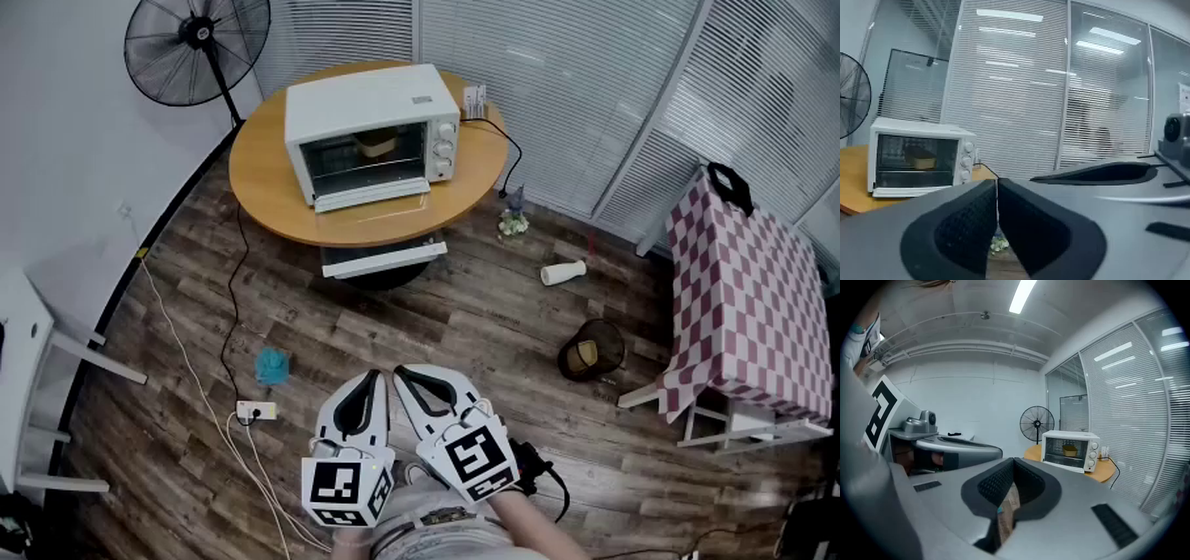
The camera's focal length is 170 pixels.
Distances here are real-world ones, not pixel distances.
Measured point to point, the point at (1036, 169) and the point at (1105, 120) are 3 feet apart.
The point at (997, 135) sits 5 feet from the camera.
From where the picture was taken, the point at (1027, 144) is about 5 feet away.
